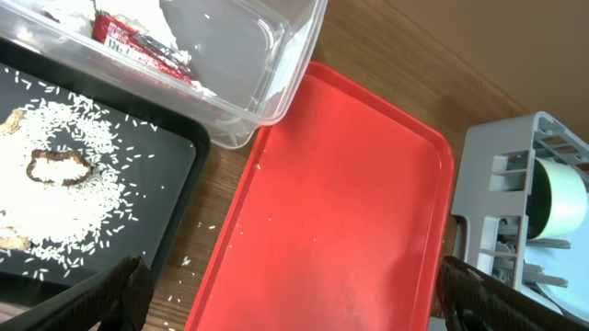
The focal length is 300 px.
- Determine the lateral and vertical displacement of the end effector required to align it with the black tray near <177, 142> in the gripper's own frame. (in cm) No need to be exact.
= left: 12, down: 4
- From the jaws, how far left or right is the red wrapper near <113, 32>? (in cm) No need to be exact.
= left: 17
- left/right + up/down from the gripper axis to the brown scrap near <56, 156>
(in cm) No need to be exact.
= left: 20, down: 3
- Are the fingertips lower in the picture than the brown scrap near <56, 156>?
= yes
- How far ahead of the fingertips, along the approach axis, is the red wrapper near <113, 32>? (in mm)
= 226
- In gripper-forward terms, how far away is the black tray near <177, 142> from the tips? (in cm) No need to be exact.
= 22
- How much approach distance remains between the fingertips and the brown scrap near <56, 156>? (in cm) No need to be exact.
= 16
